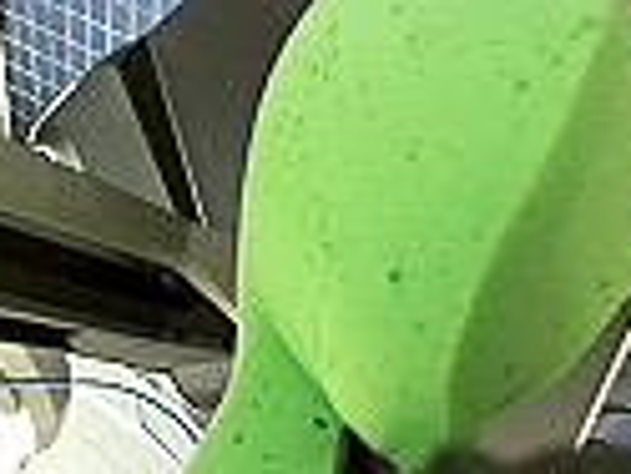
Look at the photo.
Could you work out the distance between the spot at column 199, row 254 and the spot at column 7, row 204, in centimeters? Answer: 10.3
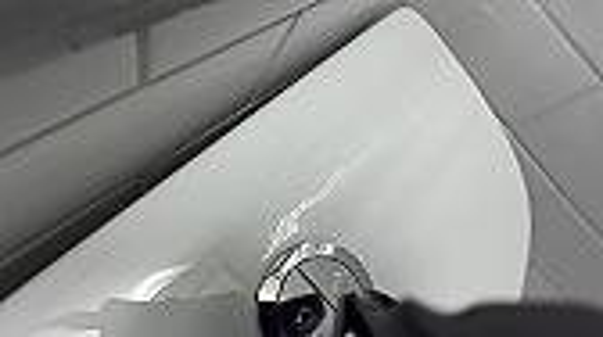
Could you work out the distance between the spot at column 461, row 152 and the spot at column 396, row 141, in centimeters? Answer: 5.2
